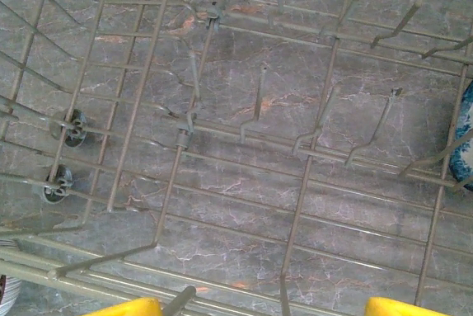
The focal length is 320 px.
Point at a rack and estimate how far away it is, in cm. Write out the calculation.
Pixel: (133, 104)
Endpoints: (0, 186), (461, 186)
Size in the image = 461 - 0 = 461 px
Real size ≈ 42.2 cm
Distance = focal length · real size / size in the image = 320 · 42.2 / 461 = 29.3 cm
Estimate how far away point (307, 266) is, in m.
0.29
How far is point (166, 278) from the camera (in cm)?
29.7
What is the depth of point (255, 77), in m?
0.31
